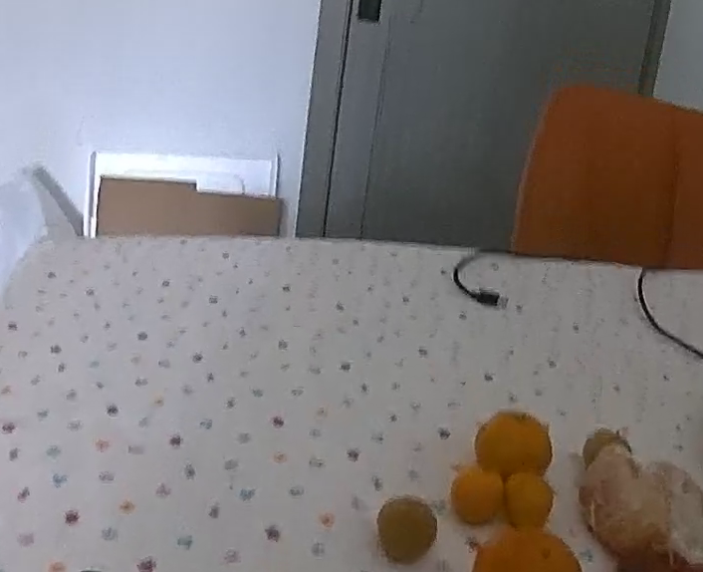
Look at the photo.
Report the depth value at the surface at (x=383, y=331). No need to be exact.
20 inches from the camera.
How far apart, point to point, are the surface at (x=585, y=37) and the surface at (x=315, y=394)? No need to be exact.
Roughly 66 inches in a straight line.
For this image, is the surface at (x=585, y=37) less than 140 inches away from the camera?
Yes.
